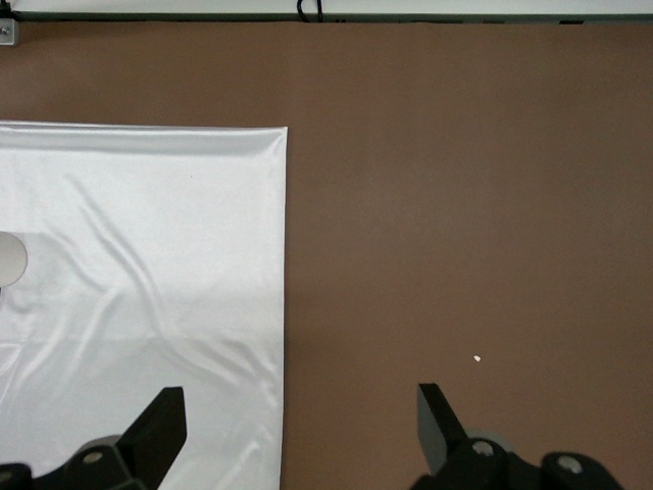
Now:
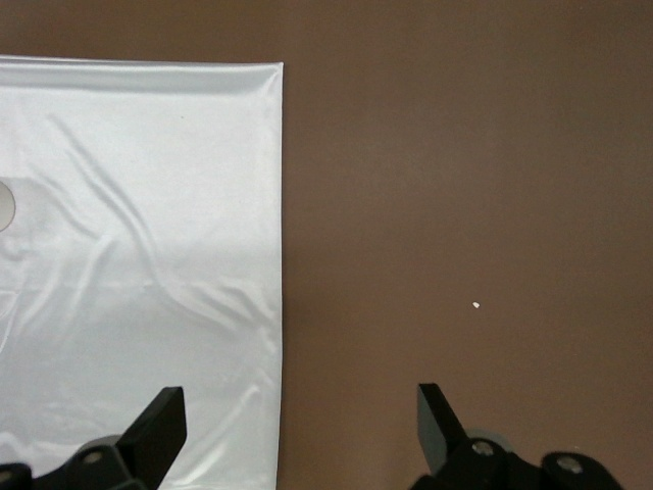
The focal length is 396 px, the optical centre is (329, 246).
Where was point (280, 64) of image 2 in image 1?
[284, 128]
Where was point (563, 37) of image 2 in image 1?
[548, 104]
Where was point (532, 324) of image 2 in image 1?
[534, 377]
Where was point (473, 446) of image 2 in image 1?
on the gripper
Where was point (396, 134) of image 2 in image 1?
[394, 192]
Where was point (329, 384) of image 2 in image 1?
[330, 440]
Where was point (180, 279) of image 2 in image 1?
[183, 332]
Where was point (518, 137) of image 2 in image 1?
[511, 194]
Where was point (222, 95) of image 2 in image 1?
[230, 156]
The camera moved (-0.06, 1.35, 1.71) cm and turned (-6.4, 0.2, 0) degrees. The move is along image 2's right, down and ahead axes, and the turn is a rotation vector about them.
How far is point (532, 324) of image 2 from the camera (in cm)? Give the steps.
In image 1: (534, 377)
Lens distortion: small
With the camera's turn undone = (534, 377) rotated by (6.4, -0.2, 0) degrees = (526, 329)
Disparity in x = 526 - 532 = -6 px, too small to triangulate
Depth by eye ≈ 61.1 cm
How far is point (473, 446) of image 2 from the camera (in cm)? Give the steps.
In image 1: it moves with the camera, so can't triangulate
Depth by eye ≈ 10.5 cm
